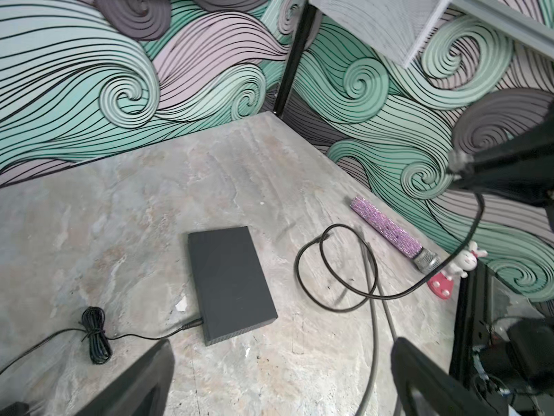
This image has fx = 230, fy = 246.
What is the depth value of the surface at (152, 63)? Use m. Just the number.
0.458

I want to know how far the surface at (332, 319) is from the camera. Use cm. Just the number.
39.5

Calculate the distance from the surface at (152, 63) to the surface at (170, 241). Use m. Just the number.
0.323

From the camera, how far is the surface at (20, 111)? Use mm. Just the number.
356

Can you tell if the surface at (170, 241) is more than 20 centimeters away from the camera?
Yep

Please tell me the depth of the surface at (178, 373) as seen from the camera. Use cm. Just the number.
28.8

